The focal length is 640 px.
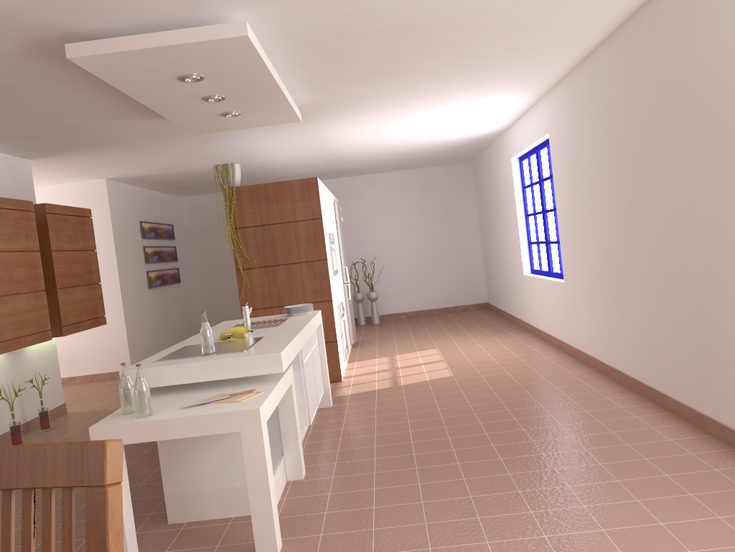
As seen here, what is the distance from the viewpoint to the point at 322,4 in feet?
10.5

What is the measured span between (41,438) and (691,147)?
17.4 ft

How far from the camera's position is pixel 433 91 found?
5.34 meters

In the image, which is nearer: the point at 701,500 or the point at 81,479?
the point at 81,479

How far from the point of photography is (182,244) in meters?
10.7

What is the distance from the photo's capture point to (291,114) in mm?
4939

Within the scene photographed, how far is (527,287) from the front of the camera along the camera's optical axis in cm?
771

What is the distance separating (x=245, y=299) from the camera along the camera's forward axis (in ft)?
20.3

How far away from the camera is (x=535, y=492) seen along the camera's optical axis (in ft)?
10.1

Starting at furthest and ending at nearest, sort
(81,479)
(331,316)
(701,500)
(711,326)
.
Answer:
1. (331,316)
2. (711,326)
3. (701,500)
4. (81,479)

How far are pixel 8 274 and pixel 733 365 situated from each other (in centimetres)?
501

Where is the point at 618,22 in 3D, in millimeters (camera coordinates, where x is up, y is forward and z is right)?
(1612, 4056, 1598)

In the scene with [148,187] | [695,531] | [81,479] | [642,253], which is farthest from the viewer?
[148,187]

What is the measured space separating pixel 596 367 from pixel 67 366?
629 centimetres

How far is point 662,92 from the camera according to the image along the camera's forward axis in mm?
3683

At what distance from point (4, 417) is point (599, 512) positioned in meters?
4.77

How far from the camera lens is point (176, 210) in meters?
10.6

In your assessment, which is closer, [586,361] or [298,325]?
[298,325]

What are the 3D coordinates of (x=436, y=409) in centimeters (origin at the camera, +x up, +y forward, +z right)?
(-100, 479, 52)

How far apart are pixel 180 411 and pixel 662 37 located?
3262 mm

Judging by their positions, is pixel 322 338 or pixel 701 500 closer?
pixel 701 500

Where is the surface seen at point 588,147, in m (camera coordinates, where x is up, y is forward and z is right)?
(1.01, 5.01, 1.74)

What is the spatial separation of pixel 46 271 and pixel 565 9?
473cm
